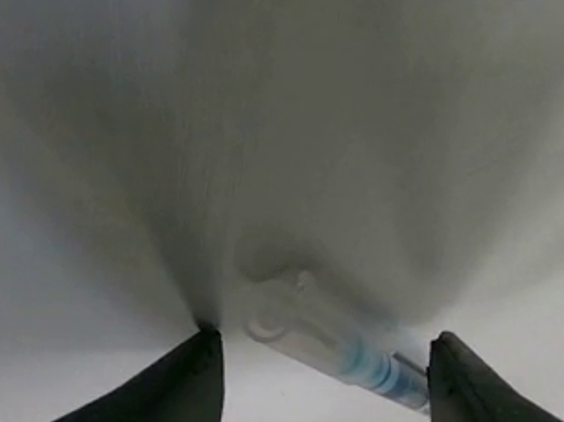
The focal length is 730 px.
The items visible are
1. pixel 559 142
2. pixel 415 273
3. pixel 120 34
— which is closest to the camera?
pixel 120 34

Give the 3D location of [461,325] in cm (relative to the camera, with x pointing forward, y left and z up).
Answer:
(15.6, -4.0, -2.5)

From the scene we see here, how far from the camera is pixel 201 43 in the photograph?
0.233 ft

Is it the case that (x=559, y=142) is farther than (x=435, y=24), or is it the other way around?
(x=559, y=142)

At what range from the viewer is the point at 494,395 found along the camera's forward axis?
102 millimetres

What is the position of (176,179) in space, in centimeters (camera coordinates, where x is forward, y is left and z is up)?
(9.3, 1.3, 0.4)

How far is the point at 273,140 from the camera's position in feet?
0.28

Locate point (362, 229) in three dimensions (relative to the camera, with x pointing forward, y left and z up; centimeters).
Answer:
(11.0, -1.2, -0.3)

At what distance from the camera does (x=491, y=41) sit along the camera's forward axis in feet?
0.24

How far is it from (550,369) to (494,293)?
0.08 m

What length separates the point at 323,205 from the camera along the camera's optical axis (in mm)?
102

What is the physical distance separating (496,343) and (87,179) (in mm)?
118

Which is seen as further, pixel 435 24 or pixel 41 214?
pixel 41 214

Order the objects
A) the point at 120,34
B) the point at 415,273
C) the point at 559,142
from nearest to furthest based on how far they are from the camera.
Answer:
the point at 120,34 → the point at 559,142 → the point at 415,273

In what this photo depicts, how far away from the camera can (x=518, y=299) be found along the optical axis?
0.14 metres

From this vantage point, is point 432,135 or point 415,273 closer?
point 432,135

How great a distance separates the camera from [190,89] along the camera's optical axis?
7.7 centimetres

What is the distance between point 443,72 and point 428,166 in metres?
0.02

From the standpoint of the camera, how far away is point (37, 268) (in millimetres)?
113

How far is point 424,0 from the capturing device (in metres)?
0.07

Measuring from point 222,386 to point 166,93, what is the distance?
8.4 cm

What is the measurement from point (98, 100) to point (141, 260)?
4.1 centimetres

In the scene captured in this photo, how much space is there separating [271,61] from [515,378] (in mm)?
166
